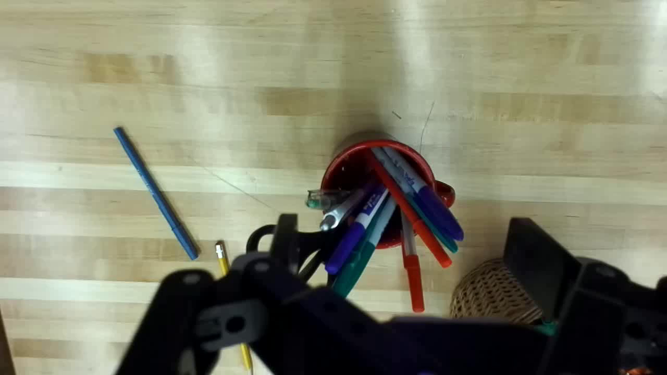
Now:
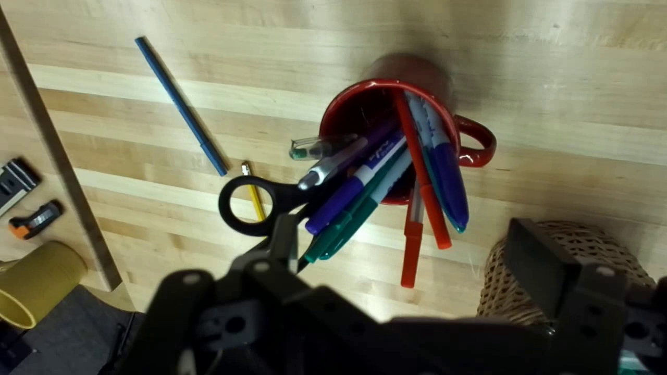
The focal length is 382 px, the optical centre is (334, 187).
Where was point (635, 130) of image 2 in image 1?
[536, 178]
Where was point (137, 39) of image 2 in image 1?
[116, 129]
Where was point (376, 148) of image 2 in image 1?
[367, 200]
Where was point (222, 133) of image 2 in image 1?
[195, 215]
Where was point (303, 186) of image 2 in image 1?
[325, 227]
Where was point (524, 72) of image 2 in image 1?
[457, 141]
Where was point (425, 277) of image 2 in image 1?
hidden
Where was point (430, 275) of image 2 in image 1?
hidden
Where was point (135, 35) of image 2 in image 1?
[114, 126]
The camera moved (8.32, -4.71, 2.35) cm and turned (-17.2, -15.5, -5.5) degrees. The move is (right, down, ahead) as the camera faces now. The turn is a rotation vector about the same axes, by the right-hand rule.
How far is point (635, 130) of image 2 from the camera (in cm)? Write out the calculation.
In image 1: (536, 178)
Lens distortion: small
With the camera's turn undone = (536, 178) rotated by (17.2, 15.5, 5.5) degrees = (718, 74)
Disparity in x = 718 - 635 = 83 px
Pixels from centre = 718 - 334 = 384 px
Depth = (focal length * move right - pixels from centre * move ahead) / disparity = (382 * 8.32 - 384 * 2.35) / 83 = (3178.24 - 902.4) / 83 = 2275.84 / 83 = 27.4 cm
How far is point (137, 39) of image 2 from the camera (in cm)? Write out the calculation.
In image 1: (116, 129)
Lens distortion: small
With the camera's turn undone = (116, 129) rotated by (17.2, 15.5, 5.5) degrees = (235, -1)
Disparity in x = 235 - 137 = 98 px
Pixels from centre = 235 - 334 = -99 px
Depth = (focal length * move right - pixels from centre * move ahead) / disparity = (382 * 8.32 - (-99) * 2.35) / 98 = (3178.24 - (-232.65)) / 98 = 3410.89 / 98 = 34.8 cm
